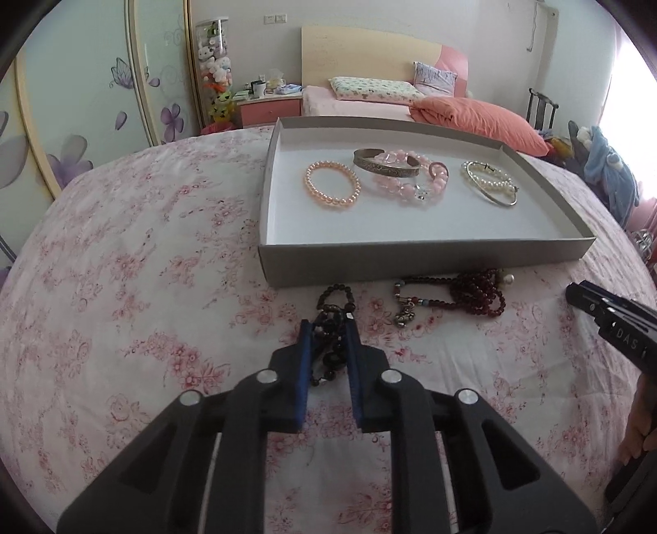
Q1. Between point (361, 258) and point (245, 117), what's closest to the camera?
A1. That would be point (361, 258).

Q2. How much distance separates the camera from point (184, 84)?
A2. Approximately 1.288 meters.

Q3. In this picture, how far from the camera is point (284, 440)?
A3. Estimated at 0.094 meters.

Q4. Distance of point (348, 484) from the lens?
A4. 0.081 meters from the camera.

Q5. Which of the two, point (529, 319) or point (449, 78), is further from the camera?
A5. Point (449, 78) is farther.

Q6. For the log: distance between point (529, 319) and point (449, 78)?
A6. About 2.346 meters, straight-line.

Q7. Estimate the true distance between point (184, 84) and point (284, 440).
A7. About 2.160 meters.

